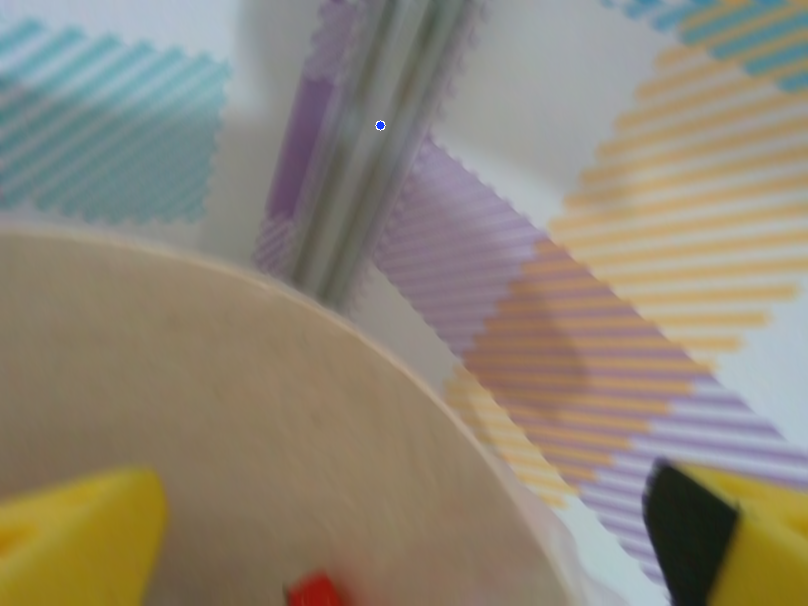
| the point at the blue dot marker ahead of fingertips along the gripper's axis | 9 inches |
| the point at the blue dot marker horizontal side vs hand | left |
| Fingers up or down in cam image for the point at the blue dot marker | up |
